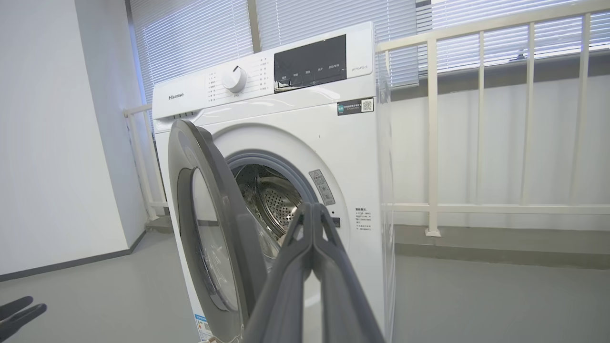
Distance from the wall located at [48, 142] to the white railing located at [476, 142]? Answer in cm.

223.4

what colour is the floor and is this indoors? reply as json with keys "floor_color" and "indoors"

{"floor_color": "grey", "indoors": true}

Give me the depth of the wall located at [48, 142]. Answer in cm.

127.0

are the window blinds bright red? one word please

no

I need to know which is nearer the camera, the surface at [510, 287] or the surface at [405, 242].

surface at [510, 287]

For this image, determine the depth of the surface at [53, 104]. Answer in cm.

127.8

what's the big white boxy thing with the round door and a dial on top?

a washing machine

